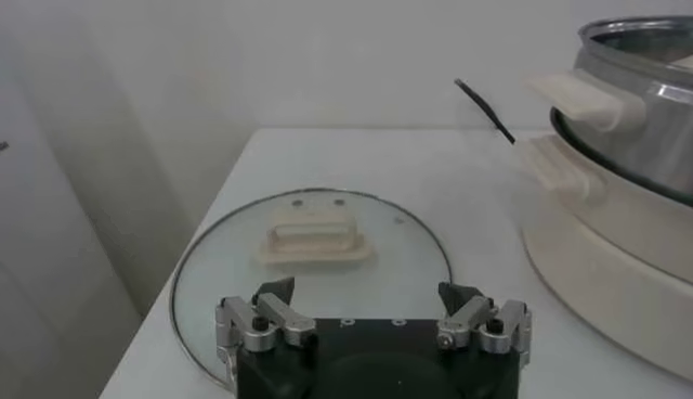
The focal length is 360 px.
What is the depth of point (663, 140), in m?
0.23
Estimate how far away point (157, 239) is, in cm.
80.2
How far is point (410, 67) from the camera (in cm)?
59.7
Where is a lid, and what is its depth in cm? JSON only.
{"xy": [315, 252], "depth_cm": 34.8}
